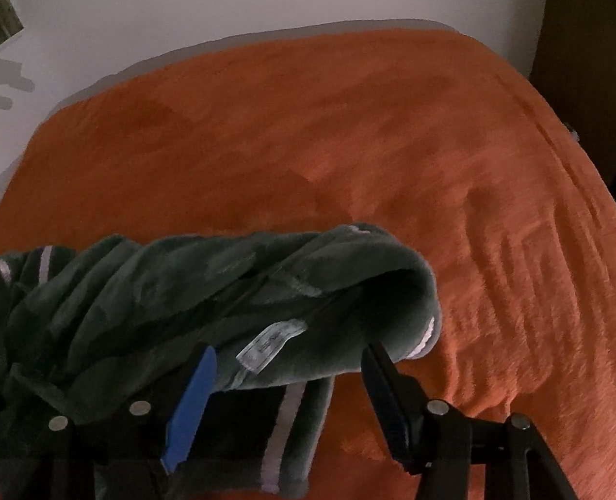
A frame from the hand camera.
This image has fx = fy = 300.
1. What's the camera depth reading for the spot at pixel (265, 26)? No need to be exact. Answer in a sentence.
The estimated depth of the spot at pixel (265, 26) from the camera is 78 centimeters.
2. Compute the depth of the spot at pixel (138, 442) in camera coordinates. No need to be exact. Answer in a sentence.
The spot at pixel (138, 442) appears at a camera distance of 6 centimeters.
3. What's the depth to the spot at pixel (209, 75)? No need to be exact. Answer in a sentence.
From the viewpoint of this photo, the spot at pixel (209, 75) is 58 centimeters away.
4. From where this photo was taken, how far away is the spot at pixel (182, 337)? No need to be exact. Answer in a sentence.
The camera is separated from the spot at pixel (182, 337) by 24 centimeters.
